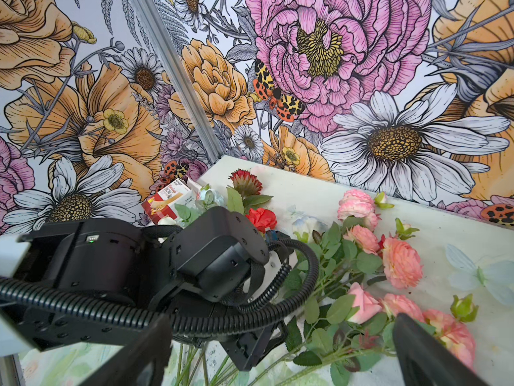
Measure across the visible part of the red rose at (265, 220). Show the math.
Actual size ≈ 6.4 cm
Edges: (253, 208), (273, 228)
Size in the image = √((273 − 253)² + (228 − 208)²) = 28 px
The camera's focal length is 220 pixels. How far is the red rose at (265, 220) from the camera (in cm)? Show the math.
Distance from the camera = focal length × actual size / size in the image = 220 × 6.4 / 28 = 50.3 cm
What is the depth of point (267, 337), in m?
0.253
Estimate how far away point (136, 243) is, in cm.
19.3
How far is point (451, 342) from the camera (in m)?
0.284
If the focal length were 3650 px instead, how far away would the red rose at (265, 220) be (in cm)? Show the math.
Distance from the camera = focal length × actual size / size in the image = 3650 × 6.4 / 28 = 834.3 cm
